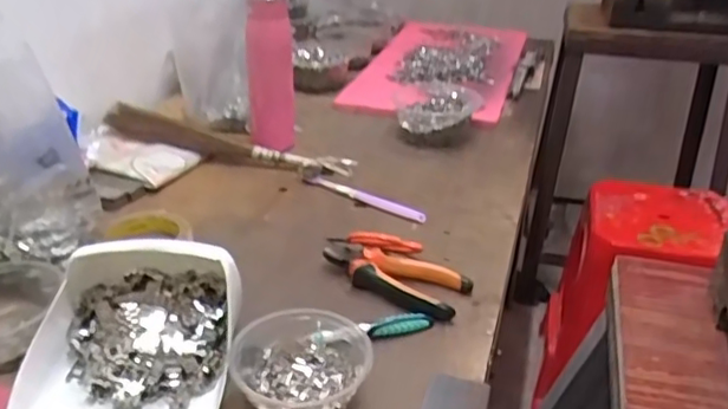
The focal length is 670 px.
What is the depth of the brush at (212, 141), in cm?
91.5
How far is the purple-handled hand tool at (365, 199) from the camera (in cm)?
83.7
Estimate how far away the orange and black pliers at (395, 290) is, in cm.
67.1
